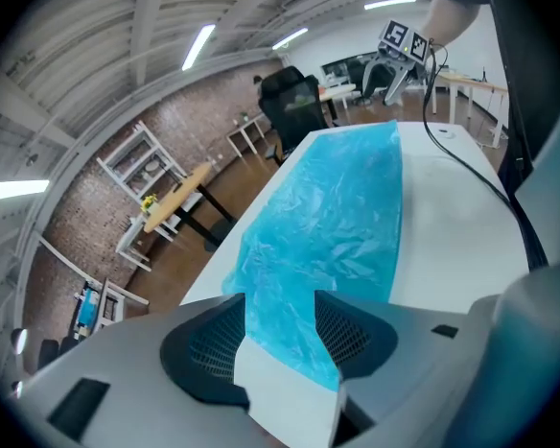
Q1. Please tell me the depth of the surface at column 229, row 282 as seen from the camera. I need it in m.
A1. The camera is 0.267 m from the surface at column 229, row 282.

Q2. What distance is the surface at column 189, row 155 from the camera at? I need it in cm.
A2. Approximately 285.0 cm.

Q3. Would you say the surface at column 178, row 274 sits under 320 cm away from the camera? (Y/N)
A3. Y

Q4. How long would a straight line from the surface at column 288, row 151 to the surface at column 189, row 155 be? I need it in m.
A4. Estimated: 2.883 m.

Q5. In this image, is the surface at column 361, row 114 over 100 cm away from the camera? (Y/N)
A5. Y

